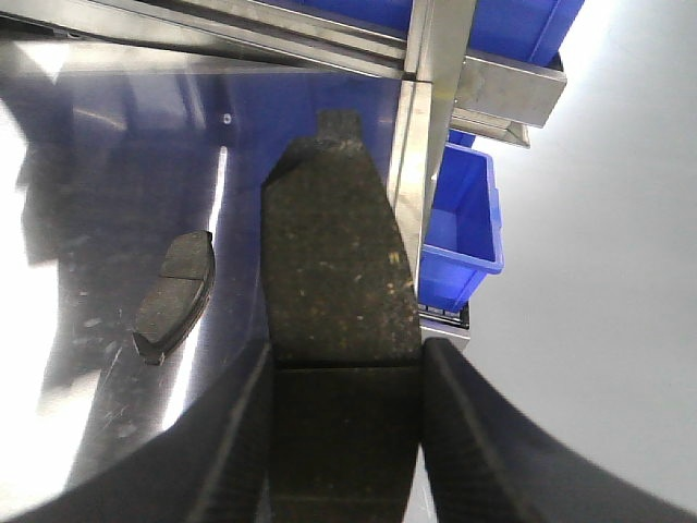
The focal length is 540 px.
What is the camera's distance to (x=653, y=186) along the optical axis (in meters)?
1.84

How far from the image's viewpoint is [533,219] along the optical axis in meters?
1.71

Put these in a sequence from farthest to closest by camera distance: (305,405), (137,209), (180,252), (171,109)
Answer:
(171,109)
(137,209)
(180,252)
(305,405)

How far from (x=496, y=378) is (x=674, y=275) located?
0.68m

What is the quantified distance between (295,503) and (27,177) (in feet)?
1.45

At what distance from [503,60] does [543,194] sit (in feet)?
4.03

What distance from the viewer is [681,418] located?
1250 millimetres

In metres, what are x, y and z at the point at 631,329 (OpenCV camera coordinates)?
(0.743, 0.226, 1.424)

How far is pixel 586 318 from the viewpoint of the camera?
1445 mm

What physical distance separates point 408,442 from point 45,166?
0.46 m

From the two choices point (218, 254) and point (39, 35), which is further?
point (39, 35)

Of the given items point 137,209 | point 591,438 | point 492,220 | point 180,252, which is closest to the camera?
point 180,252

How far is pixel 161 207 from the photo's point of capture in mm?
446

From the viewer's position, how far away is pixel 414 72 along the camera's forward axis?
0.62m

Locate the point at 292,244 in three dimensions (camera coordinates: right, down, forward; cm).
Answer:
(-1.3, 0.0, 12.2)

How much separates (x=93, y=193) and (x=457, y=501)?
441 mm

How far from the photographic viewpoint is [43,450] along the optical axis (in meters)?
0.30

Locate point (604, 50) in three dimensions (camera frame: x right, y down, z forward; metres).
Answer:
(1.203, -0.906, 2.541)

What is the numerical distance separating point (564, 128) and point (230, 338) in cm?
200.7

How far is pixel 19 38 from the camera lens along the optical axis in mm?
620

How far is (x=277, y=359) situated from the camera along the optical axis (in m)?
0.11

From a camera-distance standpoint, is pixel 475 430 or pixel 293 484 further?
pixel 293 484

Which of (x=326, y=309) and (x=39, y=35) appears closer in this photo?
(x=326, y=309)
